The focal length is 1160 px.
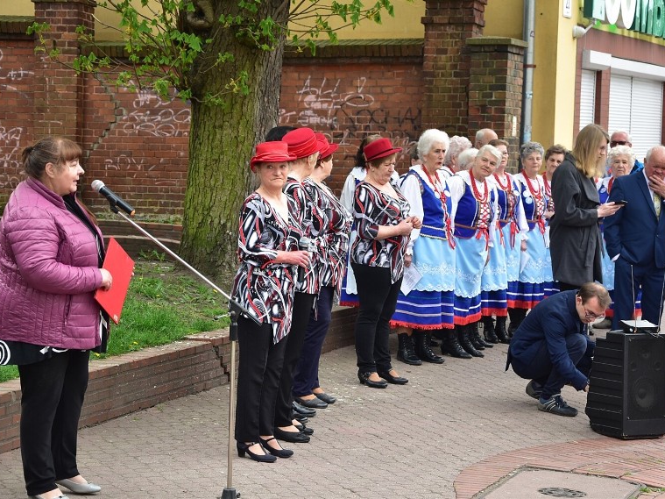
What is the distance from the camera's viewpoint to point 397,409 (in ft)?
28.2

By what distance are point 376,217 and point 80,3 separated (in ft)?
28.0

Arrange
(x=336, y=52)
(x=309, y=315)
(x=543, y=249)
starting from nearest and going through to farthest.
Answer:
(x=309, y=315) < (x=543, y=249) < (x=336, y=52)

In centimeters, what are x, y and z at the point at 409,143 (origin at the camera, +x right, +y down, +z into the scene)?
(103, -141, 1549)

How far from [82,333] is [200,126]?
19.5 feet

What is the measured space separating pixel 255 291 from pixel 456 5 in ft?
29.7

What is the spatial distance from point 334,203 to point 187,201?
3.88 metres

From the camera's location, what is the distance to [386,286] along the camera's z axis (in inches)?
363

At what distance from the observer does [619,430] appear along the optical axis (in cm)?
782

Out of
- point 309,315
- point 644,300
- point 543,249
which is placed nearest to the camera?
point 309,315

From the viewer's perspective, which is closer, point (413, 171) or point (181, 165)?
point (413, 171)

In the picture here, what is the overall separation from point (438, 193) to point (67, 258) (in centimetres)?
498

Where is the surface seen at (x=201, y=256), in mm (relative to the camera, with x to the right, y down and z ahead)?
(-1299, 69, 11478)

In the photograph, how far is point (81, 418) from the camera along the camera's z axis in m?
7.50

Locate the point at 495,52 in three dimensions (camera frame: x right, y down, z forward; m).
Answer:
(2.07, -2.50, 14.75)

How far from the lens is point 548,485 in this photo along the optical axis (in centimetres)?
667

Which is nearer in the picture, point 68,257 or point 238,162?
point 68,257

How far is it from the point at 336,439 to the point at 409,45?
8746 mm

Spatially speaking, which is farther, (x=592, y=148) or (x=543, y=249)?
(x=543, y=249)

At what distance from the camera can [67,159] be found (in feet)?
19.1

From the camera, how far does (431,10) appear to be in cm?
1515

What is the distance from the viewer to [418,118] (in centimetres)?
1548

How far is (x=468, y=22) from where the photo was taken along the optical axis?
1497 cm
